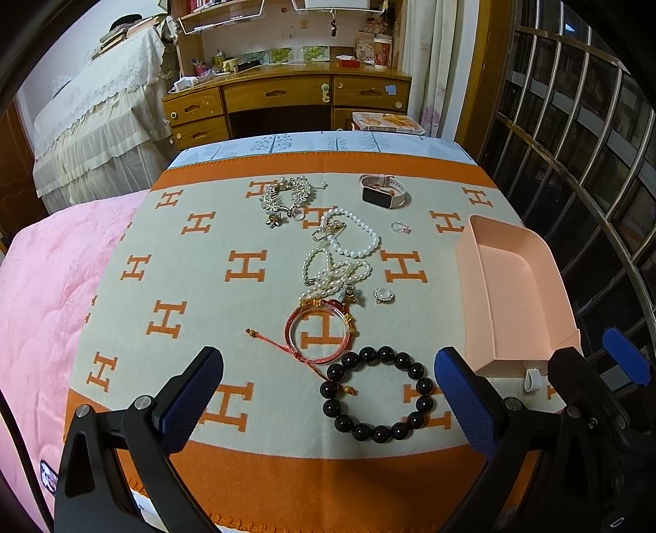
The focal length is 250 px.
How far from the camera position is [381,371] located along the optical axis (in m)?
0.205

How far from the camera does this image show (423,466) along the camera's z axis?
0.502 feet

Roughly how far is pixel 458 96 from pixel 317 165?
2.762 feet

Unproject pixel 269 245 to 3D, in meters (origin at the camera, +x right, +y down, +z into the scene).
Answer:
(-0.067, -0.039, 0.291)

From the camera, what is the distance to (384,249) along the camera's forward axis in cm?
28.4

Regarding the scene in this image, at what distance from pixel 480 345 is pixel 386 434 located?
0.110 meters

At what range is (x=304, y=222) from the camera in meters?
0.312

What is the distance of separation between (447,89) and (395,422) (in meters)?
1.193

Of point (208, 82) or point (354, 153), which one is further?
point (208, 82)

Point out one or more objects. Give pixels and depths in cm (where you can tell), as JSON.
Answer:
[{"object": "red cord bracelet", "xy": [322, 334]}, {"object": "orange-and-cream blanket", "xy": [163, 254], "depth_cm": 28.8}, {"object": "wooden desk", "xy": [286, 98], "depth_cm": 90.2}, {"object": "smartwatch", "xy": [383, 191], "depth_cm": 31.2}, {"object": "silver bracelet", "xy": [286, 194]}, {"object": "black bead bracelet", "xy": [379, 393]}]

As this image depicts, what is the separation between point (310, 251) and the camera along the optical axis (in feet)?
0.919

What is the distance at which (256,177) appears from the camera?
38.1 centimetres

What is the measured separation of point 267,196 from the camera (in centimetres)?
34.5

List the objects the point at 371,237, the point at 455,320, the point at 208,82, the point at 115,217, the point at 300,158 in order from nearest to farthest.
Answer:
the point at 455,320 → the point at 371,237 → the point at 300,158 → the point at 115,217 → the point at 208,82

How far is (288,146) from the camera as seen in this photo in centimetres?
45.0

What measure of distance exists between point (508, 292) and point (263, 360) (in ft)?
0.919

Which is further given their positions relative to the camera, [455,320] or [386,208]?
[386,208]

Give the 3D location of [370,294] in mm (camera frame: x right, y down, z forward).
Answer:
(44, 17, 250)
